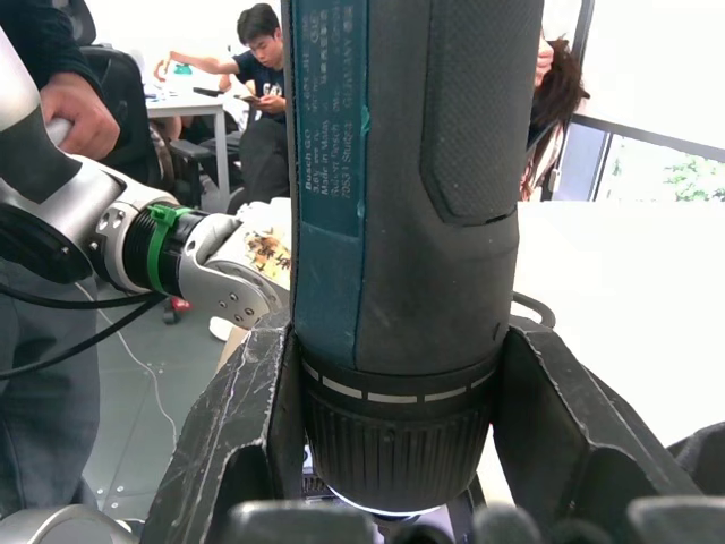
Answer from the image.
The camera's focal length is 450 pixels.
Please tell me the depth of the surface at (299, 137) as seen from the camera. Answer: 6.4 cm
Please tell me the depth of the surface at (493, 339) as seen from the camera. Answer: 7.3 cm
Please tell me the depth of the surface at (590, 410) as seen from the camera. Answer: 6.1 cm
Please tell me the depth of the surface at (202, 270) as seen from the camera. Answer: 24.0 cm
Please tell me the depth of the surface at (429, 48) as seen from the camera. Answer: 5.5 cm
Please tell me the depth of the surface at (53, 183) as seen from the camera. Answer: 24.0 cm
